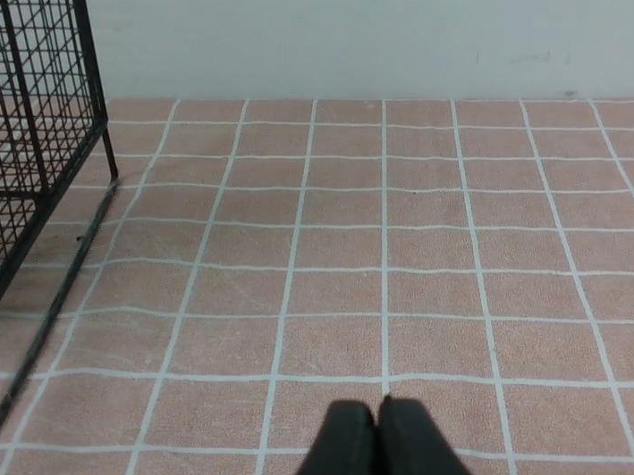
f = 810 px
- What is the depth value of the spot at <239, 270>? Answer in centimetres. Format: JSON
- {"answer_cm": 43.7}
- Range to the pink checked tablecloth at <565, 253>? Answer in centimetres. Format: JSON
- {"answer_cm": 43.9}
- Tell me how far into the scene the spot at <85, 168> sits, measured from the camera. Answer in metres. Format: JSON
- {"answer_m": 0.529}
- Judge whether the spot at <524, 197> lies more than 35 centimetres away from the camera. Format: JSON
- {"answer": true}
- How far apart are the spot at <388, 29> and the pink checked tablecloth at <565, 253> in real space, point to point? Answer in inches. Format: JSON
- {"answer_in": 9.2}
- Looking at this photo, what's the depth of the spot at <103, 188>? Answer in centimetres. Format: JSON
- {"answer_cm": 50.8}
